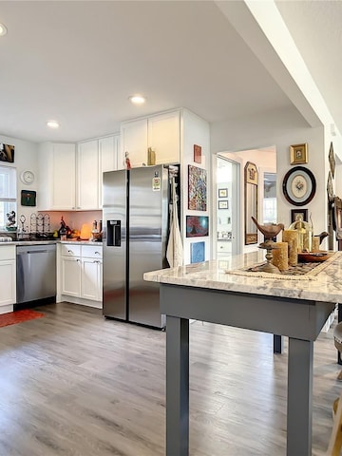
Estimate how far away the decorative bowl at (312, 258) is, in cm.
183.2
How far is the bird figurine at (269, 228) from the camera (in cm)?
153.6
